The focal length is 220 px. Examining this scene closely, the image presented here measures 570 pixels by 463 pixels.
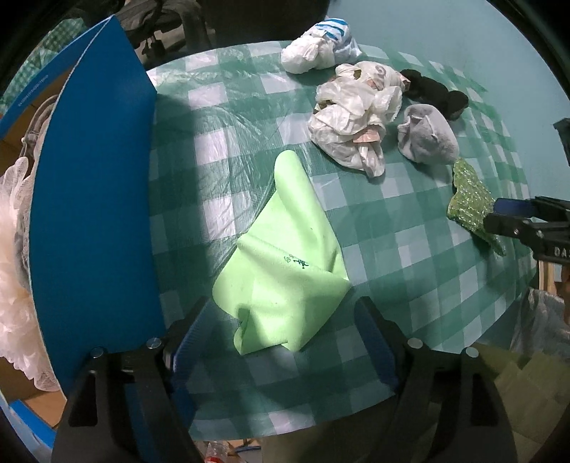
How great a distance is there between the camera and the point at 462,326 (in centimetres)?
15.6

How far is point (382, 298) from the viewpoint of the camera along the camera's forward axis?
0.153 metres

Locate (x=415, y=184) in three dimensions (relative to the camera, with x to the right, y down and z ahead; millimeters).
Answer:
(118, -49, 165)

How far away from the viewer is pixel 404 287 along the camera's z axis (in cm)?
15.5

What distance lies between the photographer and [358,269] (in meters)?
0.154

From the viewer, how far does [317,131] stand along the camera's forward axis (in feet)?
0.475

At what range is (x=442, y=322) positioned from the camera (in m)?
0.155

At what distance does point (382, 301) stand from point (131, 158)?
215mm

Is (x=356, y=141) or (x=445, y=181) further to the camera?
(x=445, y=181)

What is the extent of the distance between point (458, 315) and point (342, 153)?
19.2cm

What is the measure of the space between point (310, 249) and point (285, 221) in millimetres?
26

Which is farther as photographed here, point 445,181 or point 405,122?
point 445,181

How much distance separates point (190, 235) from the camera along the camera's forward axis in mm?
147

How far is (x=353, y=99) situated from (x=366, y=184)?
67 millimetres

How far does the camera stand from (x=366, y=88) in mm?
129

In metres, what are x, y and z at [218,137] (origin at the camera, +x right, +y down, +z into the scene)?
(-0.052, -0.082, 0.156)

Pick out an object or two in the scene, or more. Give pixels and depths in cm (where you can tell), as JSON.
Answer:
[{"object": "blue-and-white bag", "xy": [321, 50]}, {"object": "crumpled white bag", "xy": [356, 118], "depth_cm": 13.3}, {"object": "checked tablecloth", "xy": [410, 256], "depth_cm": 15.8}, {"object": "glittery cloth", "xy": [470, 203]}, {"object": "light green cloth", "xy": [285, 271], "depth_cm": 13.3}, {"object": "blue box", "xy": [93, 214]}]
